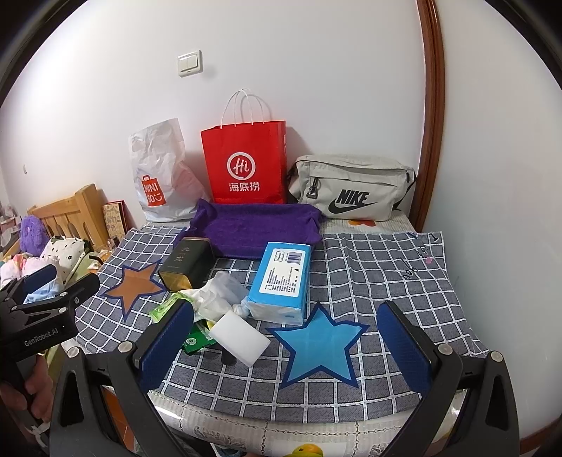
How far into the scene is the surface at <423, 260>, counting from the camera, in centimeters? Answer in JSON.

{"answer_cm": 45.8}

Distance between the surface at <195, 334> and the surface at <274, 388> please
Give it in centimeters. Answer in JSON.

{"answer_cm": 15.1}

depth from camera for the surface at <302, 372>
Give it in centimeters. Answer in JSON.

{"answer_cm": 27.5}

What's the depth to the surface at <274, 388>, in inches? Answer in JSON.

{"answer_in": 10.1}

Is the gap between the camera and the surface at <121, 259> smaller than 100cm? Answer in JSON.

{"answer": true}

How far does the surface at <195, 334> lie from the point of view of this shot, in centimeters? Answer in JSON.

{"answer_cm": 30.4}

